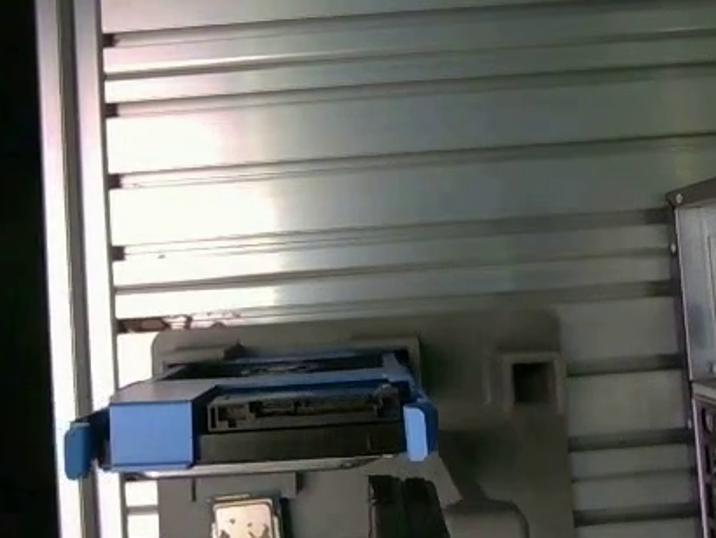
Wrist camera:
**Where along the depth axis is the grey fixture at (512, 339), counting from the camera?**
37.3 cm.

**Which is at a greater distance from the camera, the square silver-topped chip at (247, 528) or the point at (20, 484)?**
The point at (20, 484).

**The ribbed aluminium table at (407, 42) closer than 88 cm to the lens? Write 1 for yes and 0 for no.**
1

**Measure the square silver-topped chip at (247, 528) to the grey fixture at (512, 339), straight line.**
16.9 cm.

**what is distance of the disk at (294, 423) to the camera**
22.0 cm.

